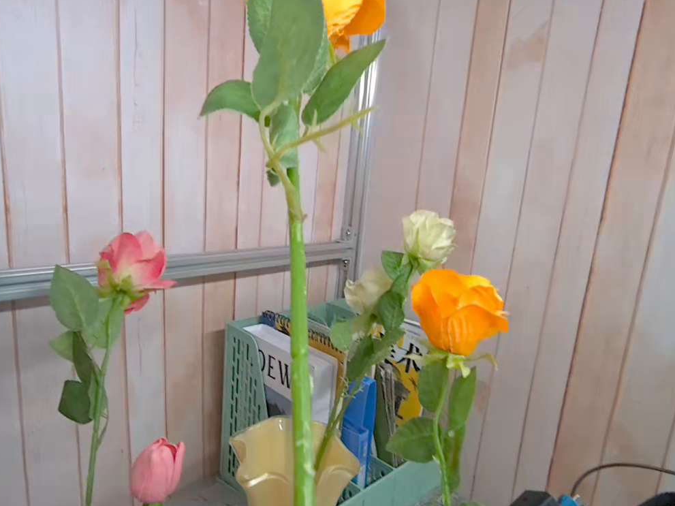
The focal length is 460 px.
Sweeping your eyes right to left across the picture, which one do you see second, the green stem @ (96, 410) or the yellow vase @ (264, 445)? the green stem
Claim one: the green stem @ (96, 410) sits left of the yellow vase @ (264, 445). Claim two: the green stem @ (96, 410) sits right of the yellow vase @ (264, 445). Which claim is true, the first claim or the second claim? the first claim
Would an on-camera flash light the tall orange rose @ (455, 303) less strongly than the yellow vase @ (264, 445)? no
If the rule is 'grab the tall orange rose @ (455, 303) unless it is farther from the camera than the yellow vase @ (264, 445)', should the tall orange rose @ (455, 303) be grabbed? yes
